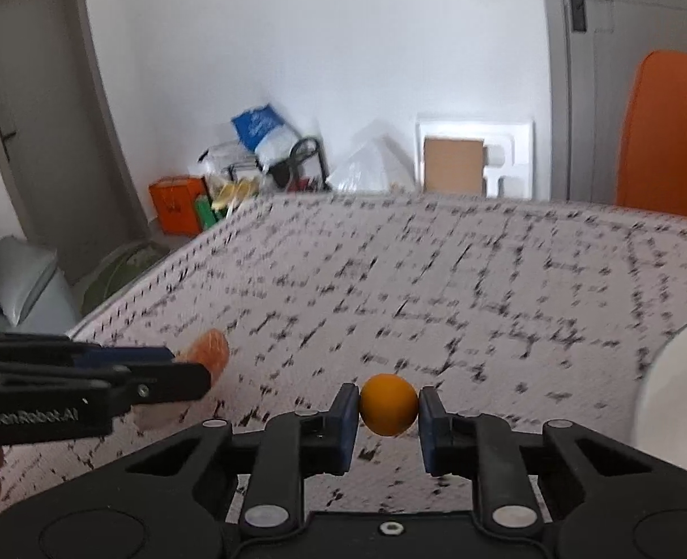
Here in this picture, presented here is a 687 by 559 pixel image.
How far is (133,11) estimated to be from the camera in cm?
188.4

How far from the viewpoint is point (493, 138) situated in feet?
4.80

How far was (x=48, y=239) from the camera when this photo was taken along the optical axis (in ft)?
6.72

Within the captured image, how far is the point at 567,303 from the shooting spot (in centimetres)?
24.2

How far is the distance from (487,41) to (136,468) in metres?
1.61

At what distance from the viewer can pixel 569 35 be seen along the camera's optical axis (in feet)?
3.66

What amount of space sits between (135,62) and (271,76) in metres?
1.04

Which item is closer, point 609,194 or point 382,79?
point 609,194

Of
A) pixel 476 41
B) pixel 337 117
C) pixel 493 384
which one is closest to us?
pixel 493 384

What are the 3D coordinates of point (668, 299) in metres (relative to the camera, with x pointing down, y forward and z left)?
(0.012, 0.217, -0.211)

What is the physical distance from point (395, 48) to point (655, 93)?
4.141ft

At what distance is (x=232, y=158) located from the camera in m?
1.91

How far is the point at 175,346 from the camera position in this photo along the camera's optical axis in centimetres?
28.9

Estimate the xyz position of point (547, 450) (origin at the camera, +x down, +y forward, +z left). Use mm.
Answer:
(37, 77, -43)

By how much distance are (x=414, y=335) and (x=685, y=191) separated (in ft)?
1.58

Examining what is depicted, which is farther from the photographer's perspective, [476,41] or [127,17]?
[127,17]

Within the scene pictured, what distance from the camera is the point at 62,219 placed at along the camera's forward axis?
211.6 centimetres

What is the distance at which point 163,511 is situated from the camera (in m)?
0.05

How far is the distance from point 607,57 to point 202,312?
1480 millimetres

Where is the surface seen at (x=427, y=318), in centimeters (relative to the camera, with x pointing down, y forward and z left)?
(2.4, 25.7, -5.1)

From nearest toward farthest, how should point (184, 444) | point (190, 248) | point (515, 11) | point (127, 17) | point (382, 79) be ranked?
point (184, 444) → point (190, 248) → point (515, 11) → point (382, 79) → point (127, 17)

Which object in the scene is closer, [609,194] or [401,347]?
[401,347]

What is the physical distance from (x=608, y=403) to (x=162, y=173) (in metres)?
2.76
